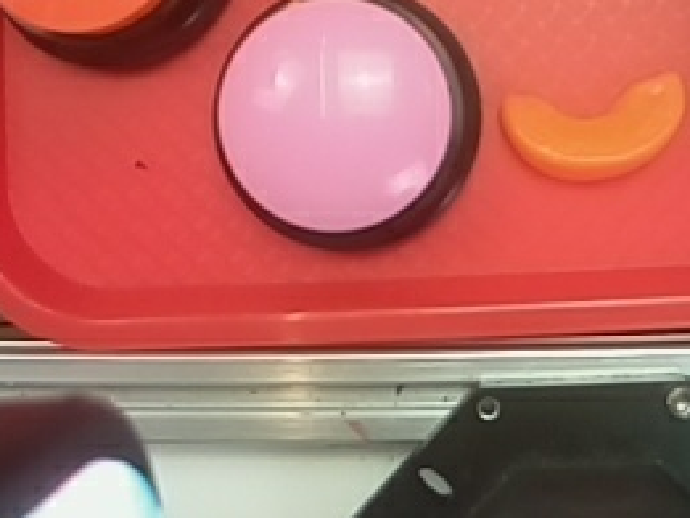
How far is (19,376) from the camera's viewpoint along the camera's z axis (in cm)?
32.0

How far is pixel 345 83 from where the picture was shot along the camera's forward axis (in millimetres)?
263

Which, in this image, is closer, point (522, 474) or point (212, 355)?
point (522, 474)

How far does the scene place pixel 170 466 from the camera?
312 millimetres

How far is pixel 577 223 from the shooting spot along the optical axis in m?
0.286

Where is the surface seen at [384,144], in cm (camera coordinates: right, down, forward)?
(1.1, -3.4, 26.4)

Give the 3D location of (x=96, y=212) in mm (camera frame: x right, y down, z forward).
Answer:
(-83, -16, 309)

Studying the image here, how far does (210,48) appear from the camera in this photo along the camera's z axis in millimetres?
299

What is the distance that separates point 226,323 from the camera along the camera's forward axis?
0.963ft

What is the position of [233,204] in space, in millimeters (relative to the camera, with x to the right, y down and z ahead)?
(-37, -18, 302)

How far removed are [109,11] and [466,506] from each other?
187mm

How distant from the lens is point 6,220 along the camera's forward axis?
31.1 cm

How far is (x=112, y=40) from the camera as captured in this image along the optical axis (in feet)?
0.938

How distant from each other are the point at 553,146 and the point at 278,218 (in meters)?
0.090

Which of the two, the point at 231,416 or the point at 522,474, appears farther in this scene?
the point at 231,416

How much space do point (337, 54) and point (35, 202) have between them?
120mm

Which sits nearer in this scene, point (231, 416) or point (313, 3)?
point (313, 3)

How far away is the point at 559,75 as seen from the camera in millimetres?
282

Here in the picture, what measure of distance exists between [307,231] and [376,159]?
3.1 cm

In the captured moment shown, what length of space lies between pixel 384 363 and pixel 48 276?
4.57 inches

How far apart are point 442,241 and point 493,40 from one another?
0.070 m
